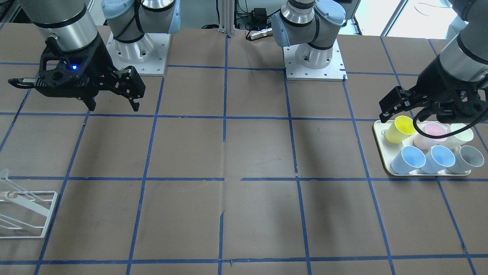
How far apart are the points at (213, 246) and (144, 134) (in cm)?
44.7
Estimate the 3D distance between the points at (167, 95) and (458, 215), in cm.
105.6
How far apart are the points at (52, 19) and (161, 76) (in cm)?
70.1
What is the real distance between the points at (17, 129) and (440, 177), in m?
1.437
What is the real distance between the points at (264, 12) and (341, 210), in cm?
198.1
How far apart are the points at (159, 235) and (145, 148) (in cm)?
29.1
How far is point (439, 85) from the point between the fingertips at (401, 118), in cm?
15.0
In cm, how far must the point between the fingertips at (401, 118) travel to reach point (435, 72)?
15.4
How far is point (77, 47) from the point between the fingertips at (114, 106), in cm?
17.6
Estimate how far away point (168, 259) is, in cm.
73.1
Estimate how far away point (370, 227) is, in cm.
79.7
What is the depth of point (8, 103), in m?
0.951
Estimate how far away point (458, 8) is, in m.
0.398
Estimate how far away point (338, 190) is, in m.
0.856
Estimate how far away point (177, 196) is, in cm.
81.8
